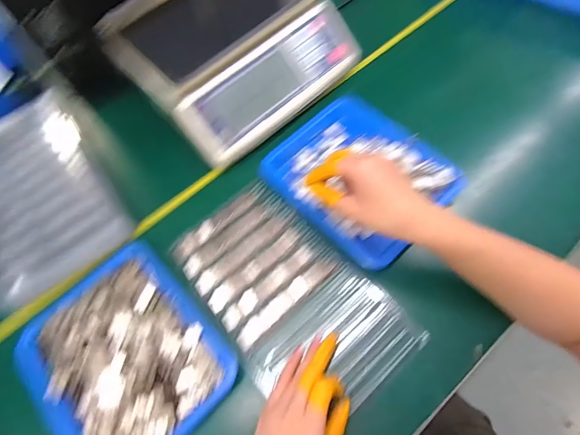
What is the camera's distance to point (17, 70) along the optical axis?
0.581m

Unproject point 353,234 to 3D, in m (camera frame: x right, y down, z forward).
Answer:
(0.077, 0.021, 0.409)

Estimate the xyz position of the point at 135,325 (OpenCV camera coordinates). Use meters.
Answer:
(-0.171, 0.119, 0.369)

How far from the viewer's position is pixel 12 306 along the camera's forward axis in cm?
43.4

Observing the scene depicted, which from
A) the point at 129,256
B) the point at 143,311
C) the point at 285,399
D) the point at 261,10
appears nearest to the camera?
the point at 285,399

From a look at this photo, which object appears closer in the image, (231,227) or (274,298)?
(274,298)

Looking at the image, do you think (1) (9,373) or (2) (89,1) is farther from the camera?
(2) (89,1)

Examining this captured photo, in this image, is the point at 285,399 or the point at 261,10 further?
the point at 261,10

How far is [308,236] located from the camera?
16.66 inches

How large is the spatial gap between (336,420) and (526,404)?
1.098 metres

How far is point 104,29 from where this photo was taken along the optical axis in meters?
0.481

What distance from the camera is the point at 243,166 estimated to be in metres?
0.484

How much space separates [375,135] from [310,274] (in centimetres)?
22.1

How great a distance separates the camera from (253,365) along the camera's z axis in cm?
37.0

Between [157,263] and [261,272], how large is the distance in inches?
5.16

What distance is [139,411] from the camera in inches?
13.24

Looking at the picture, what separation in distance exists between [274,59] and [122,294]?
1.217 feet

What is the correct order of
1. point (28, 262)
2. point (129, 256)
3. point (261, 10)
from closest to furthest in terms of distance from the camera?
point (129, 256)
point (28, 262)
point (261, 10)

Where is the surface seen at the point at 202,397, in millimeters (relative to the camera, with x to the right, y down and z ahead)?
(-92, 189, 351)

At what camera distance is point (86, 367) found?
35.4 centimetres

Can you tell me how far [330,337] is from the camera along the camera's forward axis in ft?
1.214

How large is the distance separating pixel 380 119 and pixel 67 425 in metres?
0.524

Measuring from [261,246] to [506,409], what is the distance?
1.174 metres
